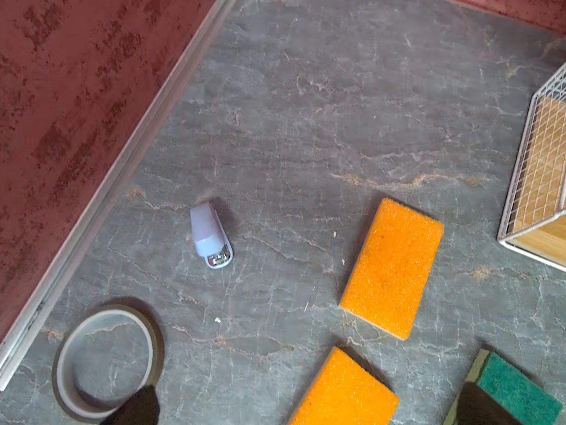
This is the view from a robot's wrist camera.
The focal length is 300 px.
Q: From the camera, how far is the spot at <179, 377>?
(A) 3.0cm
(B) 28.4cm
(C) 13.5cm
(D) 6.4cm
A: B
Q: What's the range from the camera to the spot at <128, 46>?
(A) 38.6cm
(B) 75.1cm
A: A
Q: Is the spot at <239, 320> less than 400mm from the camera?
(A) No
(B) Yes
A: B
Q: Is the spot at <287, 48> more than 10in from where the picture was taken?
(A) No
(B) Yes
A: B
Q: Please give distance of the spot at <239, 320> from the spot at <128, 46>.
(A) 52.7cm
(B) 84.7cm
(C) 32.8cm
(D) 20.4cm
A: C
